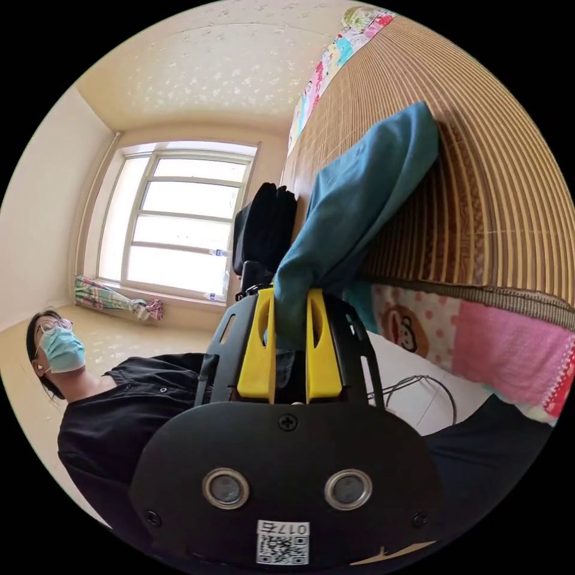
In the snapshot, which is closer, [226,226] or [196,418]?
[196,418]

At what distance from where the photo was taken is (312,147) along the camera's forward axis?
0.57 m

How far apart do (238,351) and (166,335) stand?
215.5cm

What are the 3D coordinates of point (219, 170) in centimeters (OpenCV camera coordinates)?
(-95.5, -171.1, 183.8)

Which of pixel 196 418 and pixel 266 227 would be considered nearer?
pixel 196 418

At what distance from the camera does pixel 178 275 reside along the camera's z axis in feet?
6.34

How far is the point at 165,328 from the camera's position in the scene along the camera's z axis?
5.805 ft

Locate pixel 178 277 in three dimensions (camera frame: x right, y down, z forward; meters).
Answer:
(-1.450, -0.218, 1.937)

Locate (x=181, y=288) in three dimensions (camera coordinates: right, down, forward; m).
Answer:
(-1.395, -0.075, 1.936)

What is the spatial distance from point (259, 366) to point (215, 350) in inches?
0.93

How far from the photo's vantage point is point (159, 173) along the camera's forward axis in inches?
63.84

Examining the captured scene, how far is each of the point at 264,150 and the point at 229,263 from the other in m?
1.56

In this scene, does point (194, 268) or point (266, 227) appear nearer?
point (266, 227)

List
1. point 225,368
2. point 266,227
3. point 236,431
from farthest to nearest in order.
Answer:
point 266,227
point 225,368
point 236,431

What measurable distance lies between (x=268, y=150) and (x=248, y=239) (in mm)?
1901

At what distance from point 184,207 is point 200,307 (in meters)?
1.35

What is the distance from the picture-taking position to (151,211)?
1682 mm

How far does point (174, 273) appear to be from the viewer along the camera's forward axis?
1915mm

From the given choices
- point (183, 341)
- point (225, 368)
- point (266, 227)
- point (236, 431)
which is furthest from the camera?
point (183, 341)

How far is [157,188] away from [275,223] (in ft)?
7.76

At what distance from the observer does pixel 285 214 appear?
2.331 feet

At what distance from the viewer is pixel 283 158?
5.664ft

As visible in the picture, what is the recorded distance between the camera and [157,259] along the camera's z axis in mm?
1834
